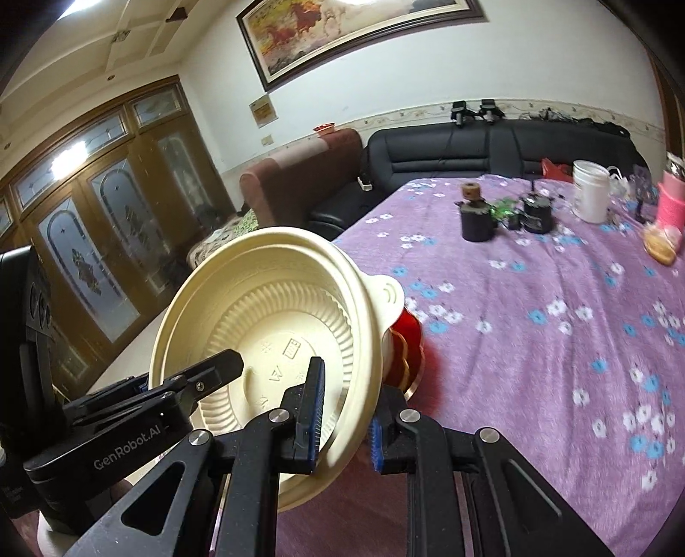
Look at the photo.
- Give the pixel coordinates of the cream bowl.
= (274, 325)
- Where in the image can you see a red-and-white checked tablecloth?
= Not in the image
